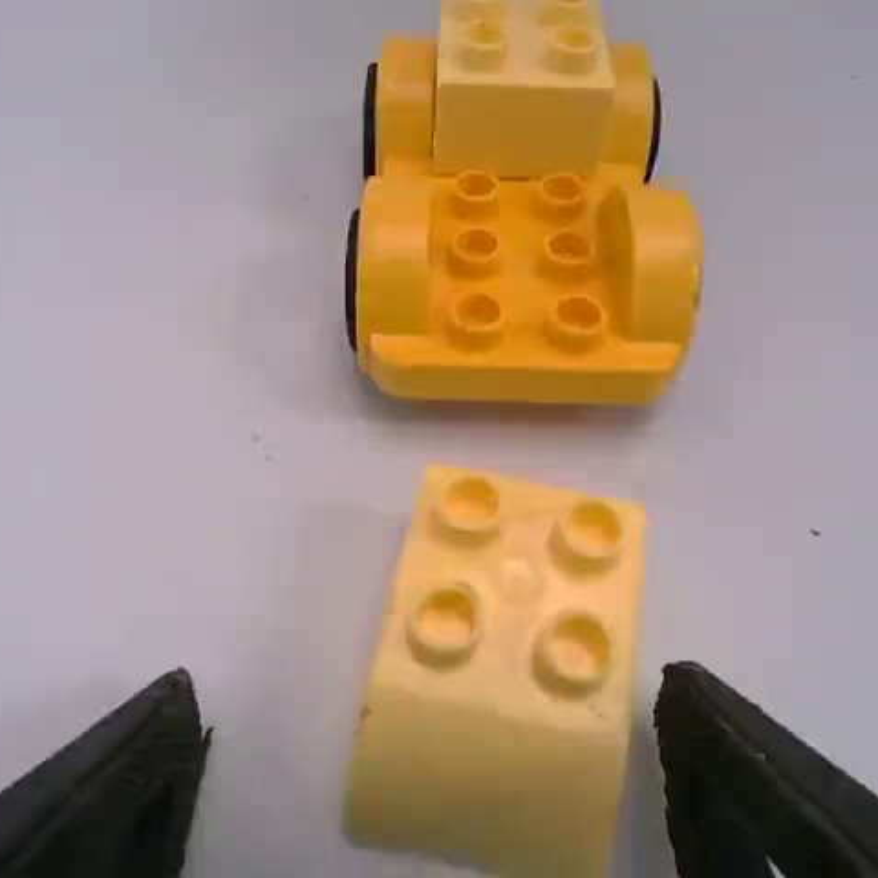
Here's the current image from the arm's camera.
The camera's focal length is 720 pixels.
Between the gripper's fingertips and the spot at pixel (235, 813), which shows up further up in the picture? The gripper's fingertips.
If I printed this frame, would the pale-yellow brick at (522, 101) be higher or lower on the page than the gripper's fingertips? Higher.
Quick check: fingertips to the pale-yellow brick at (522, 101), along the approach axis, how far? 71 millimeters.
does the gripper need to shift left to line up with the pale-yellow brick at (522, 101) Nope.
